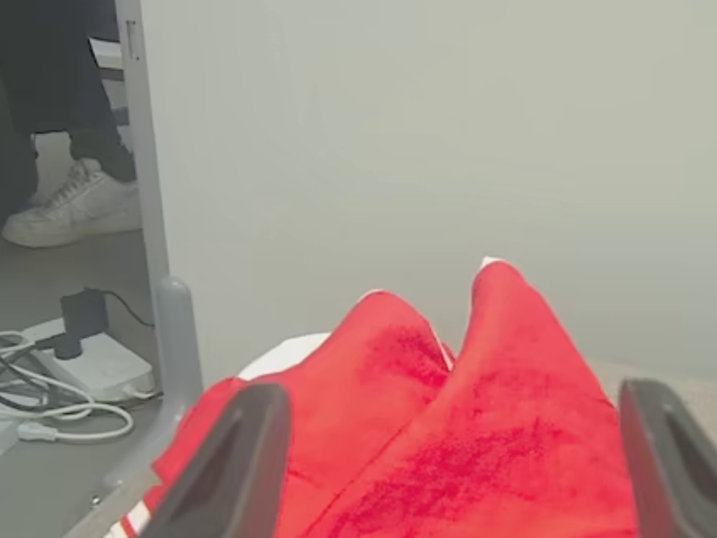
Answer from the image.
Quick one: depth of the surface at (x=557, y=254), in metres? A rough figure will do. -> Approximately 0.77 m.
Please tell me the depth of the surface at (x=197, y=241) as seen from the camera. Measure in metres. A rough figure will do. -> Approximately 0.92 m.
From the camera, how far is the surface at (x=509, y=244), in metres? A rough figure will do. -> Approximately 0.78 m.
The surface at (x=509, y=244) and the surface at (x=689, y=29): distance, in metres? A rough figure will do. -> Approximately 0.24 m.
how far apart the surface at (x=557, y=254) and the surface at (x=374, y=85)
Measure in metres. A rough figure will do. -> Approximately 0.23 m.
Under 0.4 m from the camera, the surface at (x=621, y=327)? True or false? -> False.
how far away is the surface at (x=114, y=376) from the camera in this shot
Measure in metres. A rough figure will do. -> Approximately 1.27 m.
